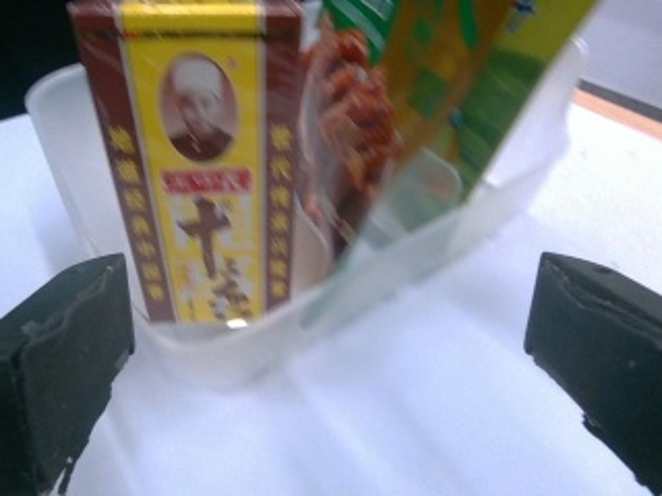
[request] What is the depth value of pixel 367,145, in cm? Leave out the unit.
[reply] 16.8
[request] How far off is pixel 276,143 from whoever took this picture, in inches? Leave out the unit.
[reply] 5.4
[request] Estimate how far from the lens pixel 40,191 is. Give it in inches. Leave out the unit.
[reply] 11.0
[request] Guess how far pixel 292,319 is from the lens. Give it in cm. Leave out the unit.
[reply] 17.2
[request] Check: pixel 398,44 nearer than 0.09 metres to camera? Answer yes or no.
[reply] No.
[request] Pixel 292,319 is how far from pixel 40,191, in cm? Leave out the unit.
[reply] 21.6
